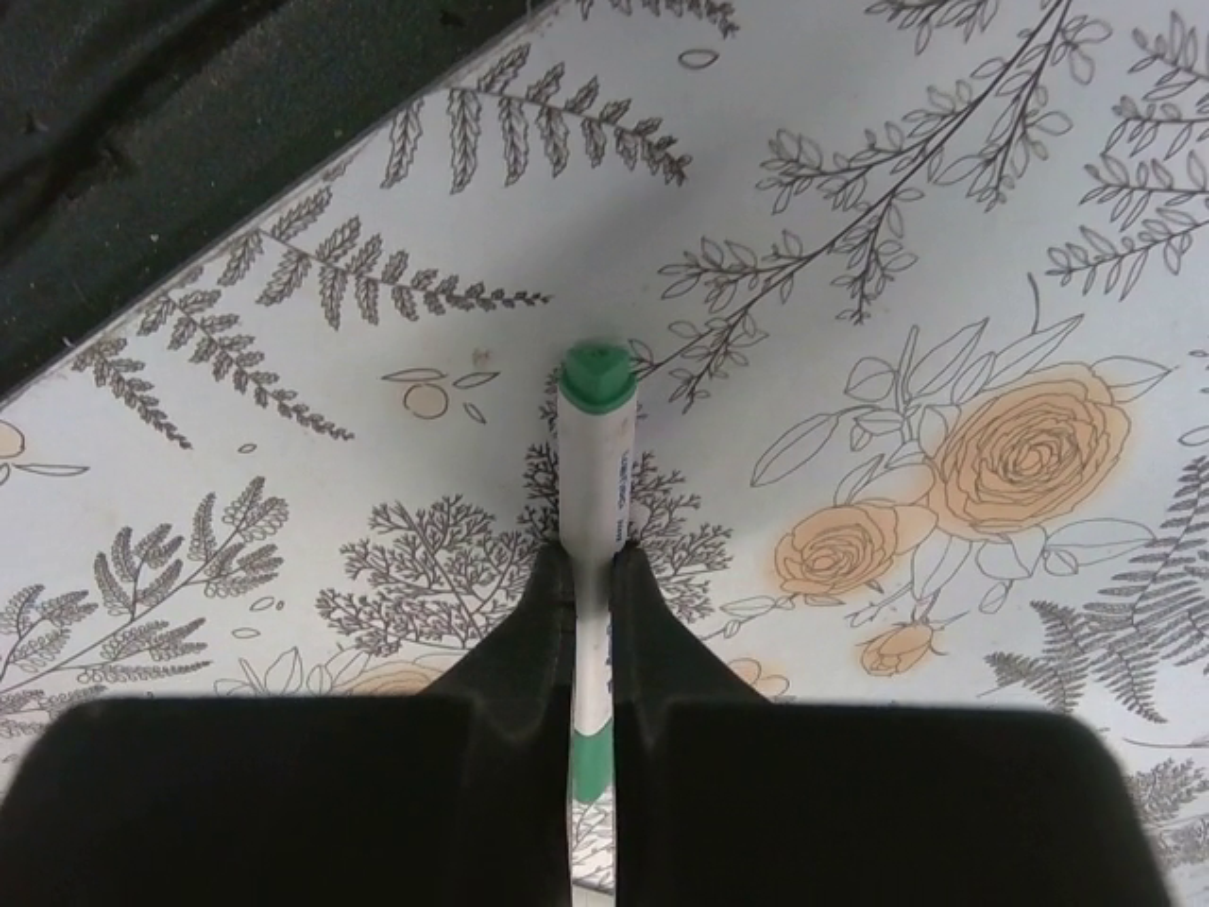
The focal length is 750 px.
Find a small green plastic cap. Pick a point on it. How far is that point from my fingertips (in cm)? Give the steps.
Where the fingertips would meet: pixel (598, 557), depth: about 14.9 cm
Small green plastic cap: pixel (597, 376), depth: about 11.8 cm
Ahead = object depth - fingertip depth = 11.8 - 14.9 = -3.1 cm
Right of the fingertips: about 0.0 cm
Down from the fingertips: about -3.3 cm
Straight-line distance = sqrt(ahead^2 + right^2 + down^2) = sqrt((-3.1)^2 + 0.0^2 + (-3.3)^2) = 4.5 cm
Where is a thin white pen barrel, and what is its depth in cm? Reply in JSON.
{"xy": [592, 473], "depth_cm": 12.7}
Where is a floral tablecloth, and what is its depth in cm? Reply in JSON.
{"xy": [945, 227], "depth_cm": 11.7}
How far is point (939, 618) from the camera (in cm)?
17.3
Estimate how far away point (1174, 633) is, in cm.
18.4
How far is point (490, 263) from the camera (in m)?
0.115
